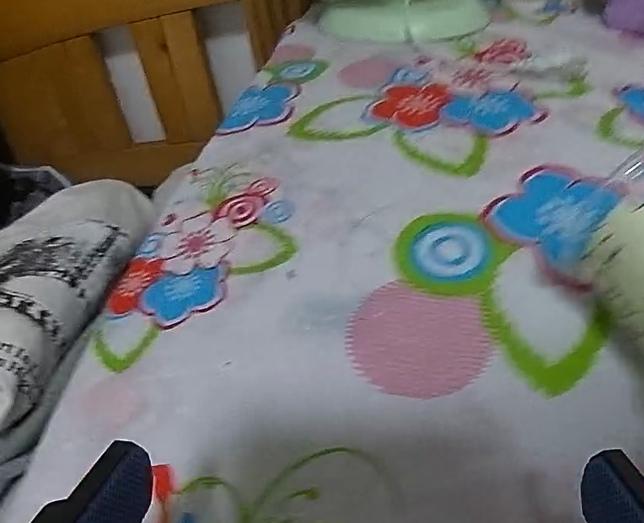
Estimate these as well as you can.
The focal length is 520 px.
measured depth of the spot at (443,463) (cm) ... 15.9
farther from camera (the spot at (110,7) vs the spot at (491,264)) ... spot at (110,7)
shallower of the spot at (131,163) and the spot at (35,232) ... spot at (35,232)
depth of the spot at (381,317) (cm) ... 21.0
distance the spot at (381,317) to the spot at (491,264) (cm) ... 5.7
Euclidean the spot at (35,232)–the spot at (443,463) (cm) ... 47.5
